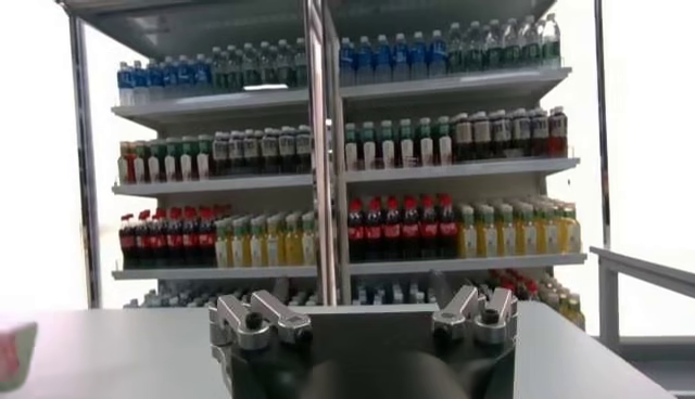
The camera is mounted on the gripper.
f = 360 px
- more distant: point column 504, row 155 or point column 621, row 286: point column 621, row 286
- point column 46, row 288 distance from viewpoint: 7.3 feet
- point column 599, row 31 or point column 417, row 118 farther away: point column 417, row 118
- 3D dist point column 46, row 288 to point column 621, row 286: 10.9 feet
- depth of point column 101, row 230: 7.2 feet
